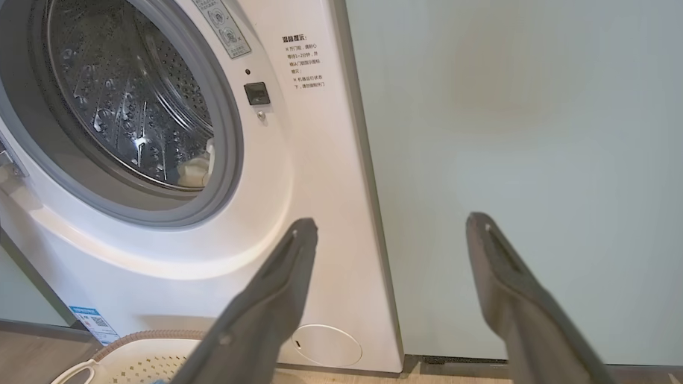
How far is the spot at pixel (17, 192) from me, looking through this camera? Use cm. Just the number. 56.3
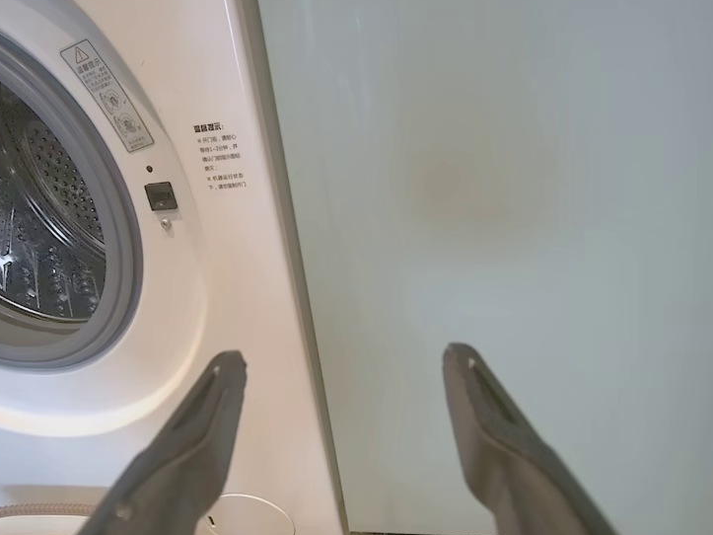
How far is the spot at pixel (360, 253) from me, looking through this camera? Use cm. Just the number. 37.3
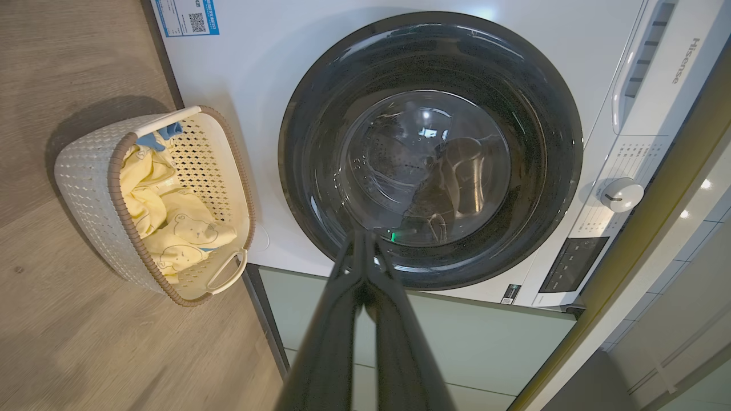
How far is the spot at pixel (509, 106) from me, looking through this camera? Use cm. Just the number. 38.5
